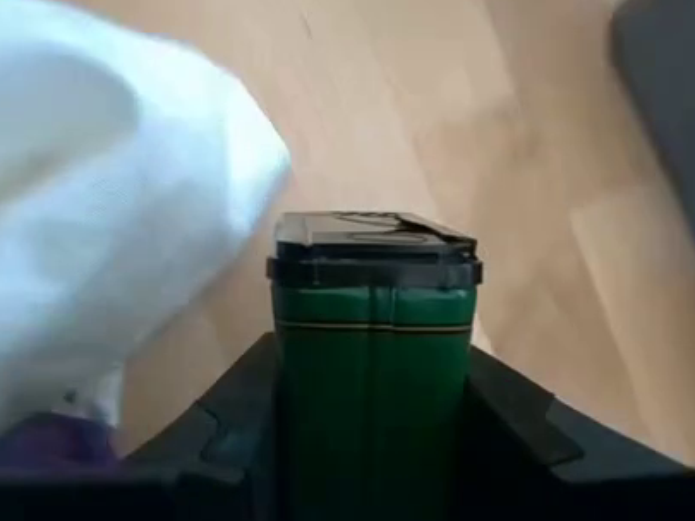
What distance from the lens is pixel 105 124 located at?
0.389 feet

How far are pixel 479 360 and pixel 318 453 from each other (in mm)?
30

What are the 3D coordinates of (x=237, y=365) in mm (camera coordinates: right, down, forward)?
(-17, 17, 86)

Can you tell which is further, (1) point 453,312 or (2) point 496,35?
(2) point 496,35

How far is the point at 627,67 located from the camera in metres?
0.225

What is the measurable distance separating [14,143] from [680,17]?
0.687 ft

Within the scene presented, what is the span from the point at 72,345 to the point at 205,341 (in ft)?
0.209

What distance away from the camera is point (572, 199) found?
0.736 feet

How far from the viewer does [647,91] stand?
0.221m

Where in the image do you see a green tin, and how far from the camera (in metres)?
[374, 377], 0.077 metres

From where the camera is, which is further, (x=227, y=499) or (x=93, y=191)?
(x=93, y=191)

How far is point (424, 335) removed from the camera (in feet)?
0.252

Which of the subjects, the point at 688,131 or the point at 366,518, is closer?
the point at 366,518

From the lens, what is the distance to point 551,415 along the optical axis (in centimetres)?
7.1

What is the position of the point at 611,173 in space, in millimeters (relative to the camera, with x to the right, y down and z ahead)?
(103, -34, 228)

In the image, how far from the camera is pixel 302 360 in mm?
78

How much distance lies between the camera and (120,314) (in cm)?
14.0
